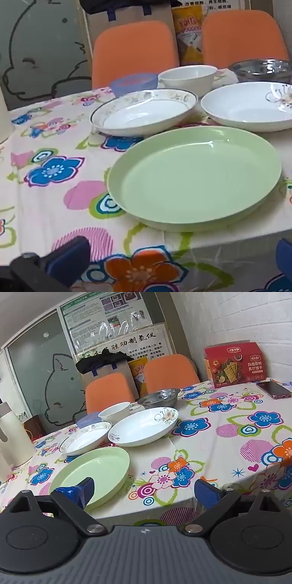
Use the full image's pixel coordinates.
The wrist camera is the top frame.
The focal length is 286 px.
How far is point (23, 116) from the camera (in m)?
0.616
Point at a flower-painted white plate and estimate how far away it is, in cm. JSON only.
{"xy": [259, 105], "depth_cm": 45.7}
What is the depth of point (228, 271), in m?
0.243
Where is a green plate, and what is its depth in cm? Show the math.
Pixel: (194, 178)
Edge pixels: (109, 193), (281, 164)
Apparent size = √((281 − 109)² + (193 − 164)²) = 174 px
Real size ≈ 17.5 cm
Depth = focal length × real size ÷ apparent size = 286 × 17.5 ÷ 174 = 28.8 cm
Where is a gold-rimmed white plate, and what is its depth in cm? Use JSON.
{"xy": [142, 111], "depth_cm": 48.9}
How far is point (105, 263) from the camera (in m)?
0.224
